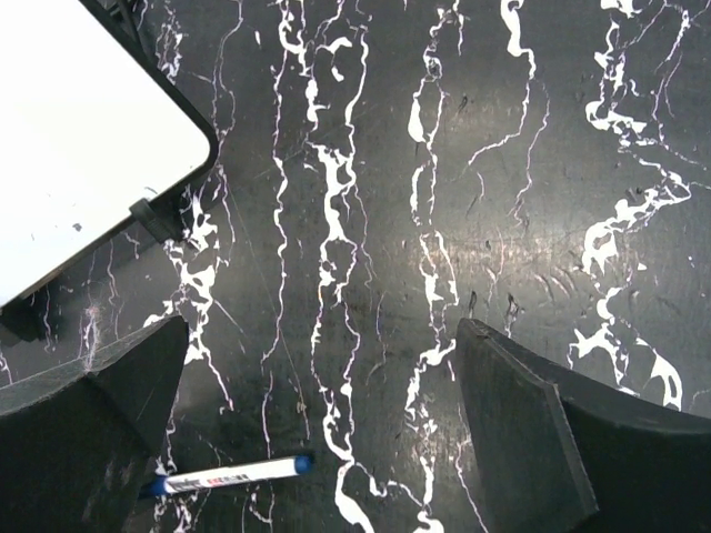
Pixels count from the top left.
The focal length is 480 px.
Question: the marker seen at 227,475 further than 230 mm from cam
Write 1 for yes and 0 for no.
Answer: 1

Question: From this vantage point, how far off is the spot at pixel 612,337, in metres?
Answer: It's about 0.252 m away.

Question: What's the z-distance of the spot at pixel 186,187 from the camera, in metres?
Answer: Roughly 0.338 m.

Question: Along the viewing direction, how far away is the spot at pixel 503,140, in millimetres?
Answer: Close to 278 mm.

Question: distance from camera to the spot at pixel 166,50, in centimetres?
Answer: 35.6 cm from the camera.

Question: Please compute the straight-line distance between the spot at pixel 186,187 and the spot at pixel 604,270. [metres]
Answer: Roughly 0.271 m.

